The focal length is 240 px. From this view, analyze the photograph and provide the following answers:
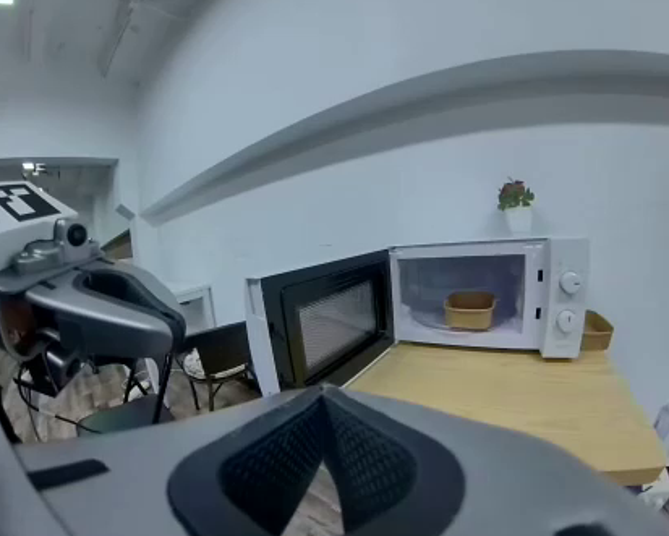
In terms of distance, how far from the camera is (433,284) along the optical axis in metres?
0.814

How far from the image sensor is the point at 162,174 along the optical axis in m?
1.778

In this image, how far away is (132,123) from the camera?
2181 mm

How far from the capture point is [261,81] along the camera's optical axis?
993 millimetres

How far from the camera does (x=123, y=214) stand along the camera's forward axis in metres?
2.371

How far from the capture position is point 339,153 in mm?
1000

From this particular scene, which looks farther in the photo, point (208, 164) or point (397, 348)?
point (208, 164)

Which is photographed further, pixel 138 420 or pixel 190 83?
pixel 190 83

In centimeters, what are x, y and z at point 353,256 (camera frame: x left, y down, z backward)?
(-3.7, -2.2, -46.6)

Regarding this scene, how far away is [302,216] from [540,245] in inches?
38.01

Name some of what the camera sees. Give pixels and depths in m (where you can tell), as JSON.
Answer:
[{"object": "tan food container", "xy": [467, 308]}, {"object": "wooden table", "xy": [515, 404], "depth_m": 0.344}]

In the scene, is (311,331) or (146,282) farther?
(311,331)

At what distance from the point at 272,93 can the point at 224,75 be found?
54.4cm

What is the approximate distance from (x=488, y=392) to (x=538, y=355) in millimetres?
185

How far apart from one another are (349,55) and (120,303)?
1031mm

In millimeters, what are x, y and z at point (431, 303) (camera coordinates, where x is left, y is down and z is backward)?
(-312, 114, -758)

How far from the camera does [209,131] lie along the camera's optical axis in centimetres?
128.7

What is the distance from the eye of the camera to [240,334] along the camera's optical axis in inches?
42.92
